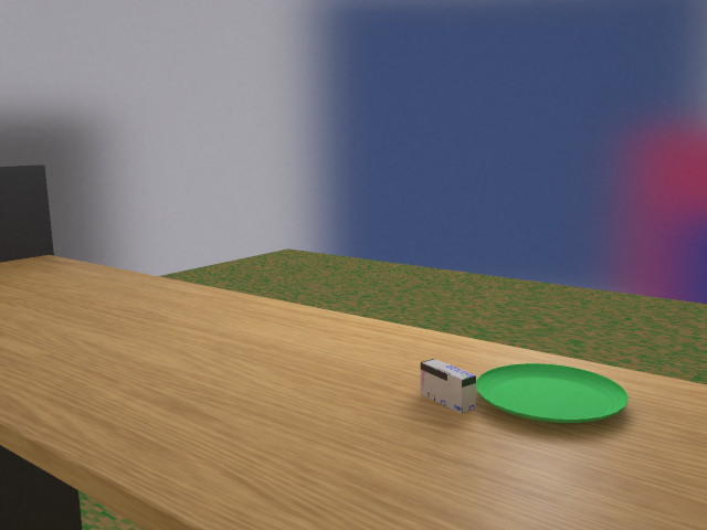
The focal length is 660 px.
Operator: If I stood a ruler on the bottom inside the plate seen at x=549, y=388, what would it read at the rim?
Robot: approximately 0.01 m
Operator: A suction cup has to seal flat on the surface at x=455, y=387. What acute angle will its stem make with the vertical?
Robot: approximately 90 degrees
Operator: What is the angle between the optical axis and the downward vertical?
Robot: approximately 79 degrees
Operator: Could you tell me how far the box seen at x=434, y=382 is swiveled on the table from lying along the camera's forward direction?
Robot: approximately 34 degrees
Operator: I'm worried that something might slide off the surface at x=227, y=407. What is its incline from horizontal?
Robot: approximately 0 degrees
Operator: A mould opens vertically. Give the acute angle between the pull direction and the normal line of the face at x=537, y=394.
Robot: approximately 0 degrees
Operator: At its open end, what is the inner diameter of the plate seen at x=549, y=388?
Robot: approximately 0.16 m
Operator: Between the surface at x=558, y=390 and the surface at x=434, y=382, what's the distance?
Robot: approximately 0.15 m
